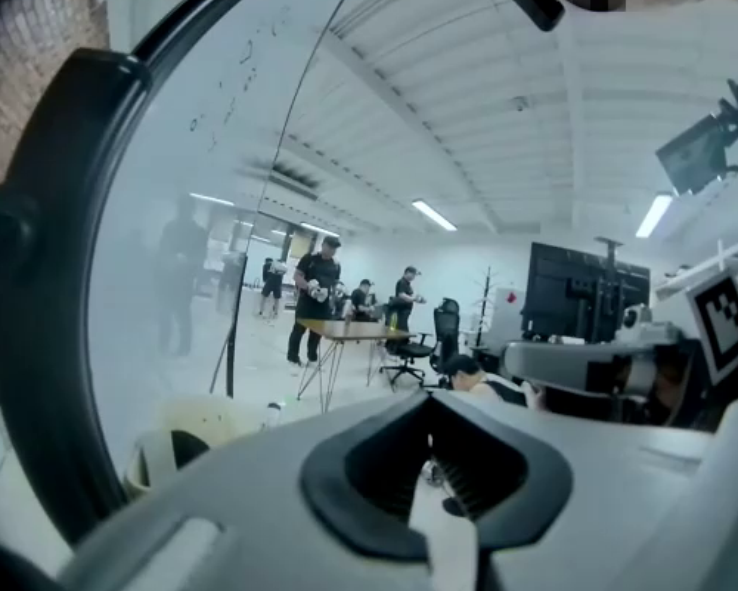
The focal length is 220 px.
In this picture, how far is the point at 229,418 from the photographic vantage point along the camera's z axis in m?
1.381

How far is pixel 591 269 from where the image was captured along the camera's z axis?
1.052 m

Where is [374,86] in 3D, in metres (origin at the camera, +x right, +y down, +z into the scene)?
(-0.040, -1.589, 1.313)

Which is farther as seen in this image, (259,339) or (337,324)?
(259,339)

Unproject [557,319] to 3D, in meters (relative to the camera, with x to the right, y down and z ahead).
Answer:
(1.222, 0.180, 1.130)

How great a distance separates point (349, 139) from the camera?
2.302m

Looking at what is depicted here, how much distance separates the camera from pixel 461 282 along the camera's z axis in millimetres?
3745

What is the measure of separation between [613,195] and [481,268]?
2342 millimetres

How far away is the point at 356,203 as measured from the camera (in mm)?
4131

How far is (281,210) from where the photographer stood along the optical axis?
14.372 feet

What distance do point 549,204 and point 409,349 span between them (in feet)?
9.070

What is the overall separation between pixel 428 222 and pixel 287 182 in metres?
2.698

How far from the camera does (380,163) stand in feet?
8.757

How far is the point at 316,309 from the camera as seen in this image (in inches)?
90.05

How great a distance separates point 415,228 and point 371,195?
1.260m

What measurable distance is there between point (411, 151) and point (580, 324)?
2423 millimetres

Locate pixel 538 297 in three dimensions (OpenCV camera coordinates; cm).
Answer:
(111.2, 2.6, 120.3)

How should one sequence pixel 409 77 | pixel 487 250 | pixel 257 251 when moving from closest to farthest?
pixel 409 77 → pixel 487 250 → pixel 257 251

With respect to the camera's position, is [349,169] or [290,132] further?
[349,169]

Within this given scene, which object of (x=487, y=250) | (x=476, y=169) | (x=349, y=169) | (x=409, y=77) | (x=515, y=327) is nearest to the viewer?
(x=409, y=77)

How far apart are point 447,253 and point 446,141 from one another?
7.812ft

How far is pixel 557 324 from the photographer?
112.6cm

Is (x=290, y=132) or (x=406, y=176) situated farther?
(x=406, y=176)
